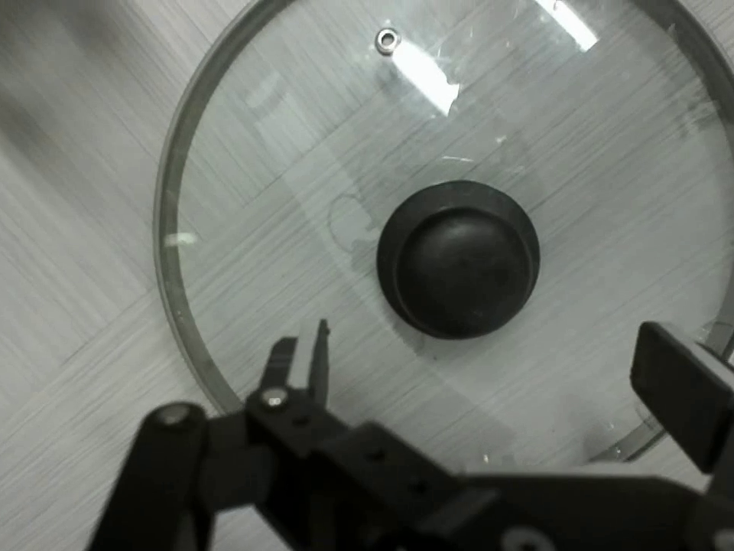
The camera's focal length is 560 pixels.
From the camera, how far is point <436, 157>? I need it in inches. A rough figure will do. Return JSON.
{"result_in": 9}
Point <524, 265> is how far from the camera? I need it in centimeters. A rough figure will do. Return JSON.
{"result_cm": 20}
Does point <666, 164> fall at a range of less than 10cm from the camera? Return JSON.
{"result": false}
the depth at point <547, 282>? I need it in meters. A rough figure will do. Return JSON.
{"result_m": 0.24}
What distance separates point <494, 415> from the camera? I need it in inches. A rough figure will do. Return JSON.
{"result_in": 10}
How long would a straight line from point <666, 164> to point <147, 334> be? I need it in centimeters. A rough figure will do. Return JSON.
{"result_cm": 24}
